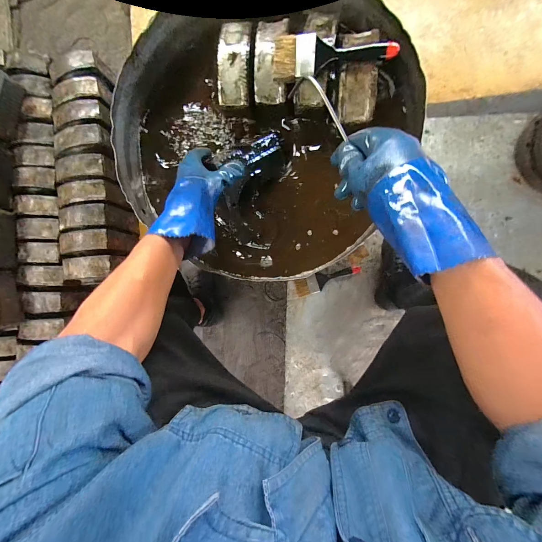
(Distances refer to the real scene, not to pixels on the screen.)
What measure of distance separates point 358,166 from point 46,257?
952 millimetres

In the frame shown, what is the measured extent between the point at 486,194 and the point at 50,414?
3.624 ft

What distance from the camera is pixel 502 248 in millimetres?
801

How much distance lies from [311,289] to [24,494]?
72.7 cm

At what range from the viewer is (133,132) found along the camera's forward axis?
561 millimetres

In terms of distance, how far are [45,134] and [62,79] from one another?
18.1 centimetres

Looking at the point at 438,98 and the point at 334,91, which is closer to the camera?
the point at 334,91

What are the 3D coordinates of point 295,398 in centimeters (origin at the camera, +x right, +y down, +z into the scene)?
(8.1, 41.6, 84.9)

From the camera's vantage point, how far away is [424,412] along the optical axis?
35.0 centimetres

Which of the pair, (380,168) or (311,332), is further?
(311,332)

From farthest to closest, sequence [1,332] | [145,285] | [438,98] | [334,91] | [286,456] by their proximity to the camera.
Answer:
[438,98] > [1,332] > [334,91] > [145,285] > [286,456]

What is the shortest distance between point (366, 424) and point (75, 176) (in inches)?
38.76

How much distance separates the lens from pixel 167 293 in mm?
376

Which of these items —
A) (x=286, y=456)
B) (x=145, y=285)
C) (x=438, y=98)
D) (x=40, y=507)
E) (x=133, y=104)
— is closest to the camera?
(x=40, y=507)

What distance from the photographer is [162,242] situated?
0.363 m

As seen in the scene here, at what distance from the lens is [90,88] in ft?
2.648

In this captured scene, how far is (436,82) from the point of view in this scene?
2.902 ft

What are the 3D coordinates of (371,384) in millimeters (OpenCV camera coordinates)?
(172, 194, 447)

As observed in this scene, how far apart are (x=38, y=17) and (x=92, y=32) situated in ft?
0.784

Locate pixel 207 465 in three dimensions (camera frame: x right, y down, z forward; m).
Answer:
(-0.051, 0.158, 0.212)

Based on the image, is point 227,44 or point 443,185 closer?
point 443,185

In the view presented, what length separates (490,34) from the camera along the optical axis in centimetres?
84.0

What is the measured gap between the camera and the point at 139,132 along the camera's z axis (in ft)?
1.895
